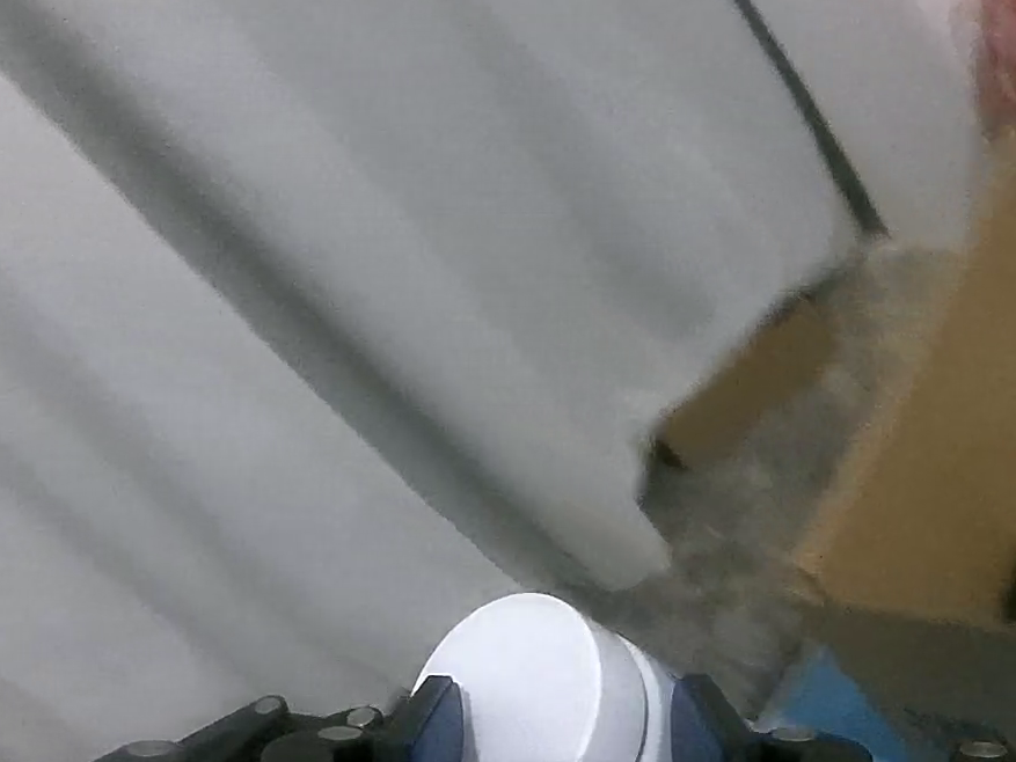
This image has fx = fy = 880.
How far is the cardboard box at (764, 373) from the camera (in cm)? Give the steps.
True span ~ 31.8 cm
Edges: (670, 454), (829, 319)
Apparent span = sqrt((829 - 670)**2 + (454 - 319)**2) = 209 px
Depth = focal length * true span / apparent span = 880 * 31.8 / 209 = 133.9 cm
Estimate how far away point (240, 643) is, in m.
1.043
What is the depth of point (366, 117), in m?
0.996
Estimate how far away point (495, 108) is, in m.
1.077
